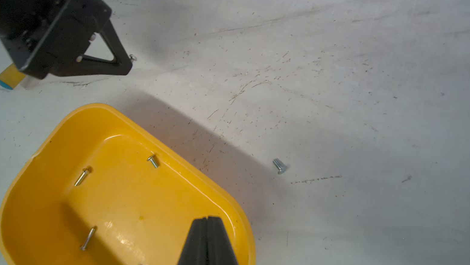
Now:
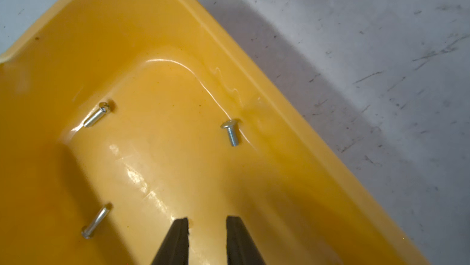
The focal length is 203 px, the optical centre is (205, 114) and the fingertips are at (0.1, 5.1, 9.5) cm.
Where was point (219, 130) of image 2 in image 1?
[147, 162]
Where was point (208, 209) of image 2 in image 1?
[149, 209]
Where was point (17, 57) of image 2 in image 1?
[41, 152]
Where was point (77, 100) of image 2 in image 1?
[69, 172]
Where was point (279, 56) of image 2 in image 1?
[172, 116]
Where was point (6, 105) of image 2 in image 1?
[34, 179]
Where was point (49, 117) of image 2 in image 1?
[55, 184]
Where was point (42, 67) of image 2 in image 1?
[52, 155]
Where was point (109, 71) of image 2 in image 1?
[86, 150]
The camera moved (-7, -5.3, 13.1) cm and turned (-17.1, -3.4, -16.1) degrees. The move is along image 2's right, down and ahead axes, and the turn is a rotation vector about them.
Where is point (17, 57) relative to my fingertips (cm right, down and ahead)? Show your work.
In image 1: (41, 152)
Lens distortion: small
With the camera's turn undone = (41, 152) rotated by (17.1, 3.4, 16.1) degrees = (61, 47)
Disparity in x = 61 − 17 = 44 px
Pixels from centre = 61 − 205 = -144 px
Depth = (focal length × move right − pixels from centre × move ahead) / disparity = (203 × (-7) − (-144) × 13.1) / 44 = (-1421 − (-1886.4)) / 44 = 465.4 / 44 = 10.6 cm
Right of the camera ≈ -9.8 cm
Down from the camera ≈ -2.8 cm
Offset = (right, down, depth) − fingertips = (-9.8, -2.8, 10.6) − (0.1, 5.1, 9.5) = (-9.9, -7.9, 1.1) cm
Is that point where the fingertips would close? no
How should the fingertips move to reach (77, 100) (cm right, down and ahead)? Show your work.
In image 1: (69, 172)
Lens distortion: small, but non-square pixels can throw off triangulation
Depth ≈ 15.6 cm
Right of the camera = (x − centre x) × depth / focal length = (77 − 205) × 15.6 / 203 = -9.8 cm
Down from the camera = (y − centre y) × depth / focal length = (100 − 114) × 15.6 / 203 = -1.1 cm
Offset = (right, down, depth) − fingertips = (-9.8, -1.1, 15.6) − (0.1, 5.1, 9.5) = (-9.9, -6.2, 6.1) cm
Is that point where the fingertips would close? no
